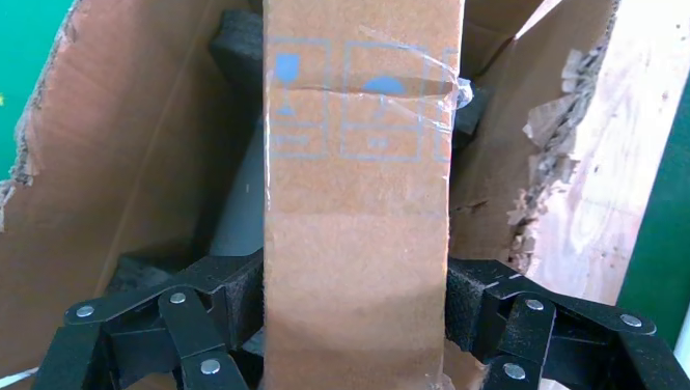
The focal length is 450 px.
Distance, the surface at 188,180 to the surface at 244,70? ~0.129 m.
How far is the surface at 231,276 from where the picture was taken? ~0.119 m.
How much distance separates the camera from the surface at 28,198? ~0.279 m.
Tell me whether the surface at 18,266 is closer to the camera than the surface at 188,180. Yes.
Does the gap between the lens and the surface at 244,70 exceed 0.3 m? Yes.
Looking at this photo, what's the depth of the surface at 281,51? ~0.120 m.
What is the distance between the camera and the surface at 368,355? ~0.124 m.
